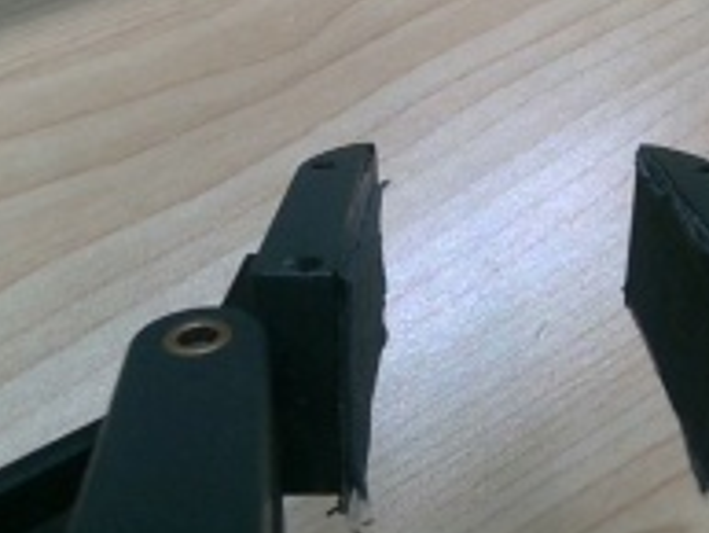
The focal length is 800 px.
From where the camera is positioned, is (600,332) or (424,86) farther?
(424,86)

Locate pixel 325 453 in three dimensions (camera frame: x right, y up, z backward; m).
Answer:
(-0.003, -0.019, -0.083)

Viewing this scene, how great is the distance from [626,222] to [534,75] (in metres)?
0.041

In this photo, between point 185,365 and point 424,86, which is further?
point 424,86

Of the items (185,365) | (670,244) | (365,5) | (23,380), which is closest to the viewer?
(185,365)

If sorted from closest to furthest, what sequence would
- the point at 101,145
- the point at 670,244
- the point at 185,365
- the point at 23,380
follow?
1. the point at 185,365
2. the point at 670,244
3. the point at 23,380
4. the point at 101,145

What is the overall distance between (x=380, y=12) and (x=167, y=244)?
7.3cm

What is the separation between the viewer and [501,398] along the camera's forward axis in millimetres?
142

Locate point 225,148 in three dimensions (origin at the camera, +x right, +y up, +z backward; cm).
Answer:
(-2.5, 2.3, -16.1)

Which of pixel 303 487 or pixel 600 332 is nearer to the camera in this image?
pixel 303 487

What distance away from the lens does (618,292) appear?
15.3 cm

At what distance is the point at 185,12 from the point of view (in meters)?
0.176

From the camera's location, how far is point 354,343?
83 millimetres

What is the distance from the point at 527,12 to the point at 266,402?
14.4 centimetres

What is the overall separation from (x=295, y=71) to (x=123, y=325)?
0.210ft

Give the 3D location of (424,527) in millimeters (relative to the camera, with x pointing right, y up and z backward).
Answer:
(12, -42, -132)

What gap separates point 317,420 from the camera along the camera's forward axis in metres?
0.083

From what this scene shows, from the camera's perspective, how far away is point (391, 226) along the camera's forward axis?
156 millimetres

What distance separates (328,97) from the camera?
169 millimetres

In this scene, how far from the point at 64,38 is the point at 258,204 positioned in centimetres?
5.6

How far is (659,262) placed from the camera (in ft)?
0.325

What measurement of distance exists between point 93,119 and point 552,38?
102mm

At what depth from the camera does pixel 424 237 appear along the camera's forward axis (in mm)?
155
